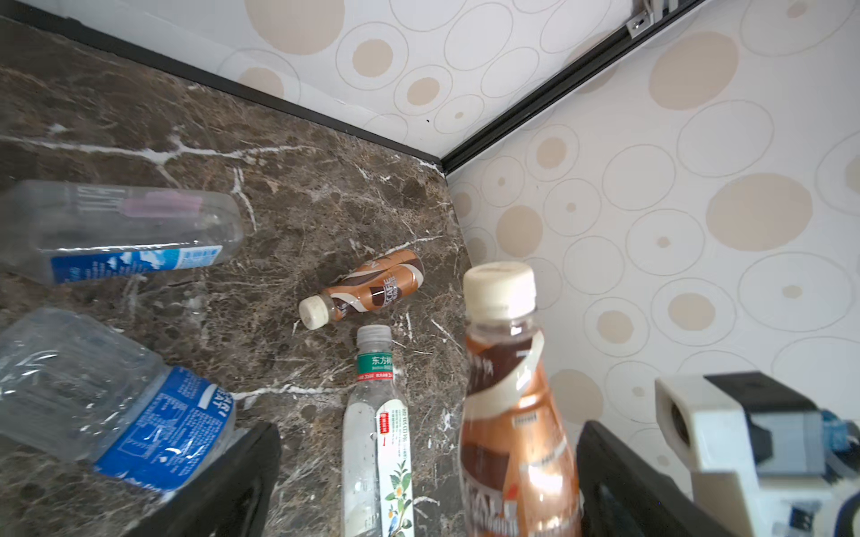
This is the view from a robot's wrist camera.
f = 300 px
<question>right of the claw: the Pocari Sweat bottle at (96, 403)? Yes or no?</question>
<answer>no</answer>
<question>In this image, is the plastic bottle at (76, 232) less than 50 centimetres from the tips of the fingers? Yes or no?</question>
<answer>yes</answer>
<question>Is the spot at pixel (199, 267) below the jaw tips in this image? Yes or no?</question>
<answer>no</answer>
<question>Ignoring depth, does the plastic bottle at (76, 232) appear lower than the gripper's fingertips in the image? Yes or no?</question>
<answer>no</answer>
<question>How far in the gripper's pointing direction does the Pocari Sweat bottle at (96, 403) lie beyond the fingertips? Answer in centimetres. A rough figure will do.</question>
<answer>about 6 centimetres</answer>
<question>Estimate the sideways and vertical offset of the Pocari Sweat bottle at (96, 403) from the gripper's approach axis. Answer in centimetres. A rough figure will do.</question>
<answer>left 18 centimetres, down 5 centimetres</answer>
